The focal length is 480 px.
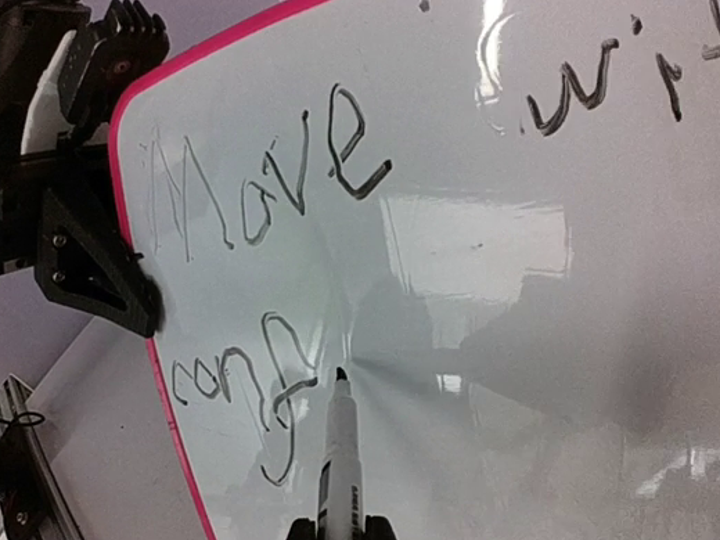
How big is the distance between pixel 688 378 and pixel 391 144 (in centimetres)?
10.2

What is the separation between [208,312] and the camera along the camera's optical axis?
0.174 metres

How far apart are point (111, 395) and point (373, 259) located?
1.535ft

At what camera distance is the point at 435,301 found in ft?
0.433

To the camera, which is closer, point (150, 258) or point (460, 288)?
point (460, 288)

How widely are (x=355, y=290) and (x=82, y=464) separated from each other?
0.448 meters

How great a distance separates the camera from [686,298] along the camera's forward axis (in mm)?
100

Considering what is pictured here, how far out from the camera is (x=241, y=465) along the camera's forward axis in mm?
184

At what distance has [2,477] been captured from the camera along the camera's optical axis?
387 mm

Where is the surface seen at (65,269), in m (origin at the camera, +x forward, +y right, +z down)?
(0.200, -0.141, -0.002)

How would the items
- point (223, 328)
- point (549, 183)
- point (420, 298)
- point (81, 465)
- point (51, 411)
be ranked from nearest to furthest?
point (549, 183) → point (420, 298) → point (223, 328) → point (81, 465) → point (51, 411)

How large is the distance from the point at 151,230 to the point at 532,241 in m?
0.144

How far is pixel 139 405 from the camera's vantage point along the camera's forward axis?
1.469 feet

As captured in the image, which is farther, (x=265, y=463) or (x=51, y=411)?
(x=51, y=411)

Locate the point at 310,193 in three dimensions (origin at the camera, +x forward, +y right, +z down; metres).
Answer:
(0.143, -0.015, -0.023)

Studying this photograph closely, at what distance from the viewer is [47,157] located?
0.195 m

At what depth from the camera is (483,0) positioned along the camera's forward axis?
0.107 meters
